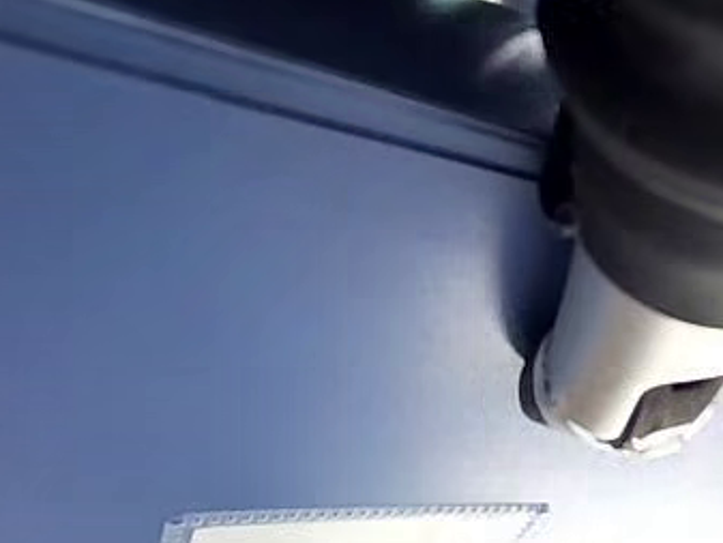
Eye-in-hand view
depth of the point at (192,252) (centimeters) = 10
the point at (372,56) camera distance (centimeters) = 8
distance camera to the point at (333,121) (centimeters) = 8
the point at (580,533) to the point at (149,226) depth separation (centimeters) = 7
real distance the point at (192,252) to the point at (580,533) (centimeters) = 12
